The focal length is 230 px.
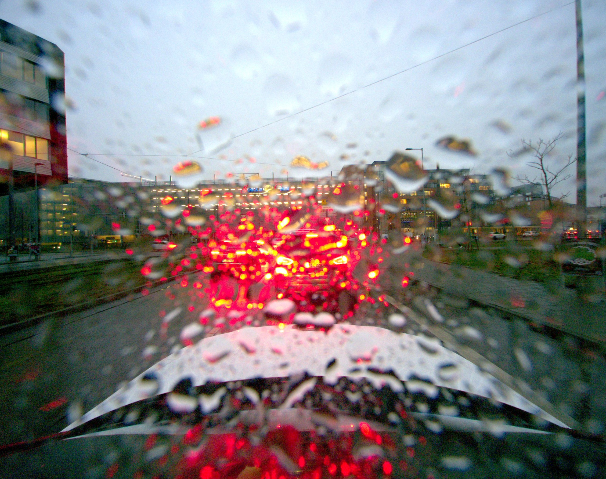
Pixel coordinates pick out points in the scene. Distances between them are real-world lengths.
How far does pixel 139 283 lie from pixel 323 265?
6.42m

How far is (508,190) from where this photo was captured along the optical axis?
9.36 metres

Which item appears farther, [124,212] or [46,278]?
[124,212]

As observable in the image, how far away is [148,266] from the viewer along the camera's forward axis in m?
12.9

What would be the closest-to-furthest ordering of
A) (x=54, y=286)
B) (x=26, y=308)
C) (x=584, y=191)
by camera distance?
(x=584, y=191) → (x=26, y=308) → (x=54, y=286)

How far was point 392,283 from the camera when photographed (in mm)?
7699

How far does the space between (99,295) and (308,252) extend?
18.6ft

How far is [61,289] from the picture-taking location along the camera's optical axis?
6702mm

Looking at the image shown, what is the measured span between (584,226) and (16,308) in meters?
12.9

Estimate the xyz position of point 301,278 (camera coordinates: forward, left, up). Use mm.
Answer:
(5161, 119, -901)

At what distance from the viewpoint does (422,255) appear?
47.5ft

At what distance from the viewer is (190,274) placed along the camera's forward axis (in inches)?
394

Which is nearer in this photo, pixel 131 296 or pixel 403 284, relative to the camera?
pixel 131 296

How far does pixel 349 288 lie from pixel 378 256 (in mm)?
11102

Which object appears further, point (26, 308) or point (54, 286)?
point (54, 286)

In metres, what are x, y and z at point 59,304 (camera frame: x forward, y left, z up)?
(5.13, 5.60, -1.49)

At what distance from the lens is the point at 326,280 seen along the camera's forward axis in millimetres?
5190

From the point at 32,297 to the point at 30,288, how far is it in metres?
2.50

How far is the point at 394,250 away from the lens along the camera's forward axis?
2004 cm

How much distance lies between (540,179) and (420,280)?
6.60 meters

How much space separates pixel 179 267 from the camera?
11.7 m

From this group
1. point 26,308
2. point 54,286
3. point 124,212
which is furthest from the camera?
point 124,212

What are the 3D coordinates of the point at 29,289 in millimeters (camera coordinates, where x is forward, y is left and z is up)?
(7017, 8586, -1577)
